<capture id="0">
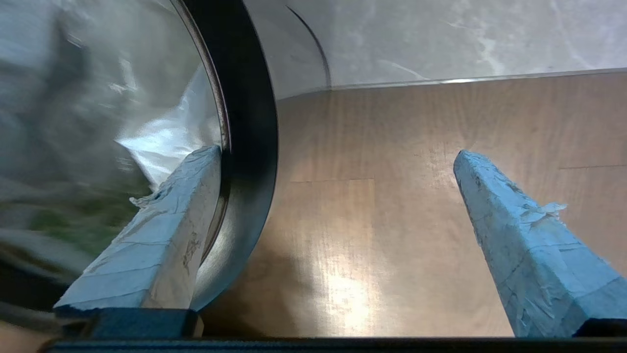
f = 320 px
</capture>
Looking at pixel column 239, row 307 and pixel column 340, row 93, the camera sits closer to pixel column 340, row 93.
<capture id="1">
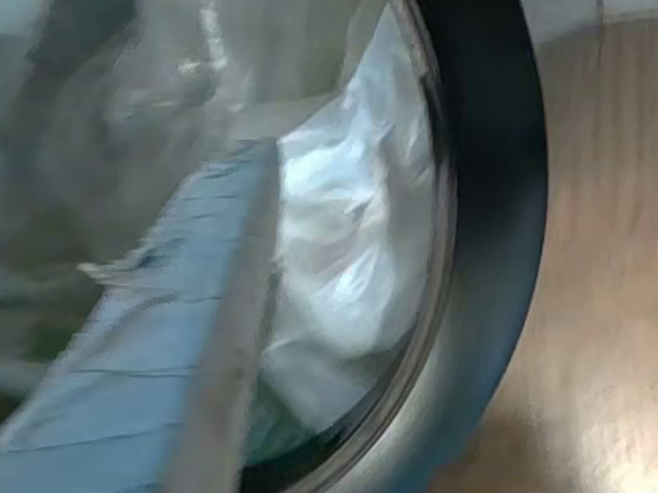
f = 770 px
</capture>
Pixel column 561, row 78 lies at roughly 43 centimeters from the camera.
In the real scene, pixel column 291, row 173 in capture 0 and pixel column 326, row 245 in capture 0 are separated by 13 centimeters, point to point.
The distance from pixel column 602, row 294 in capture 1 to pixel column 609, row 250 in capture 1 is 3 centimeters.
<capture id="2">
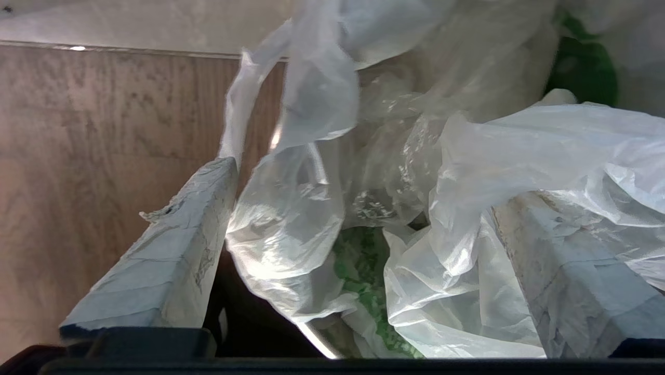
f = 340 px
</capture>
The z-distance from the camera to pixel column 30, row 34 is 40 centimeters.
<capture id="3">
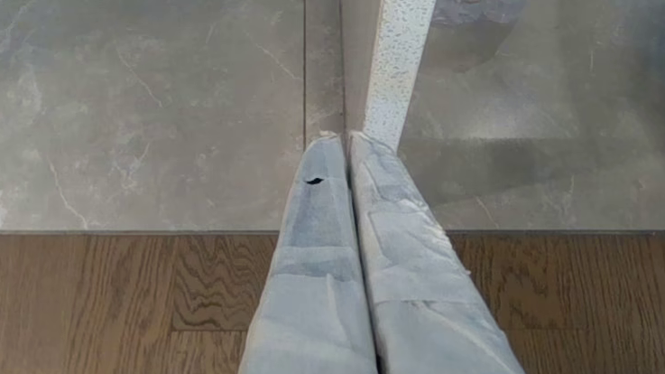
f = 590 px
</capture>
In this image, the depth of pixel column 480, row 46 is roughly 96 centimeters.
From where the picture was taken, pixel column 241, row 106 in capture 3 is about 89 centimeters away.
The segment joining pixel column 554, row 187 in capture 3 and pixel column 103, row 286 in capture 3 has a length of 63 centimeters.
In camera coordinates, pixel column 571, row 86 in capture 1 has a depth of 43 centimeters.
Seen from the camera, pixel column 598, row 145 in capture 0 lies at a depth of 43 centimeters.
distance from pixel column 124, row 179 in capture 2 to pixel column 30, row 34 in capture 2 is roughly 20 centimeters
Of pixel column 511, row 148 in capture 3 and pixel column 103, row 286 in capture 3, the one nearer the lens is pixel column 103, row 286 in capture 3.
